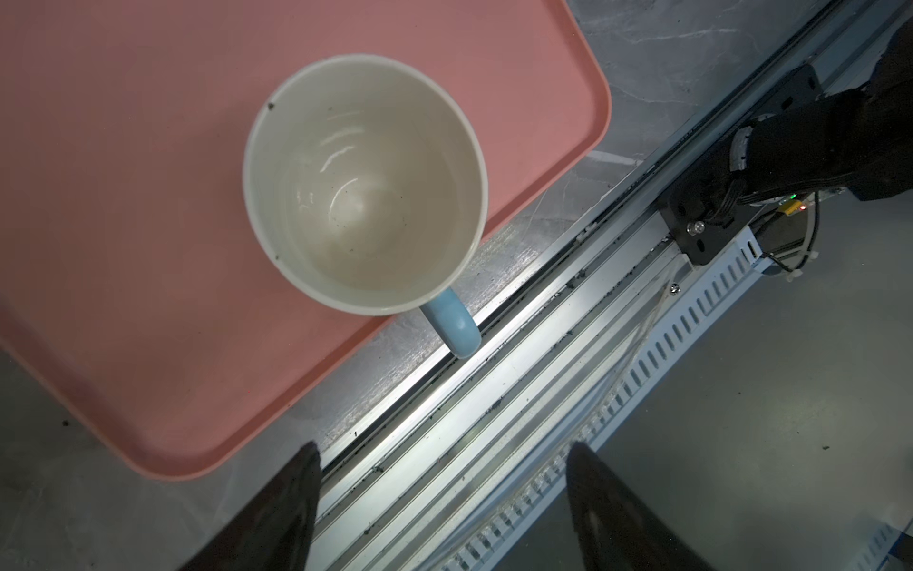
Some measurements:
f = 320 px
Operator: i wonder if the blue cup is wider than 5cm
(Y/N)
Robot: Y
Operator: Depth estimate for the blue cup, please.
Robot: 19.7cm
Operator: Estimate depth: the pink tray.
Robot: 18.0cm
